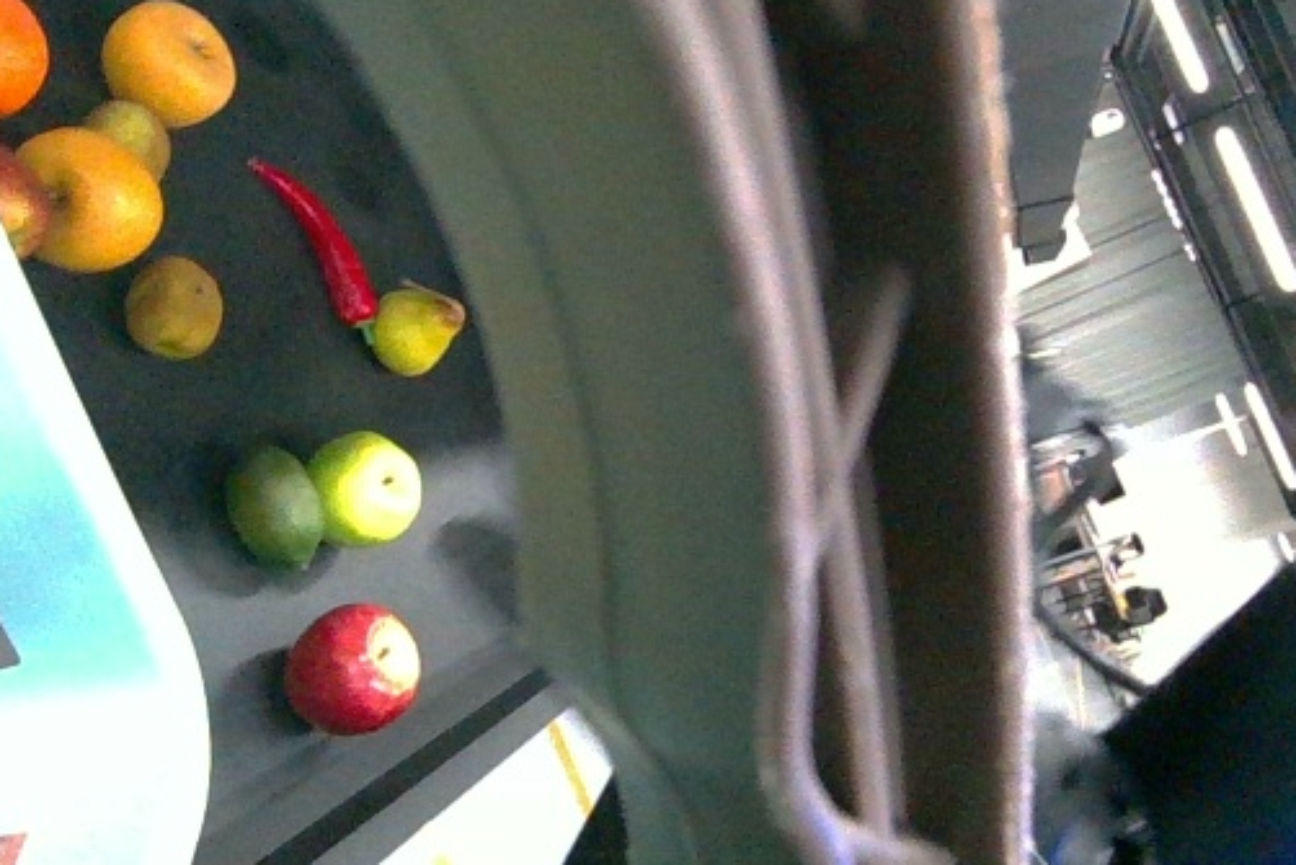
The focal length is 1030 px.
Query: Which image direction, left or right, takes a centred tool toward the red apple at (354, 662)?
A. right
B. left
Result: B
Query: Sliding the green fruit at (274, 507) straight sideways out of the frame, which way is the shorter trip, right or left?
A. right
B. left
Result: B
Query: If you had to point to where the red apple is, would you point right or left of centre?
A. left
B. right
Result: A
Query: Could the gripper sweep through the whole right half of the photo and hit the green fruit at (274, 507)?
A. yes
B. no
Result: B
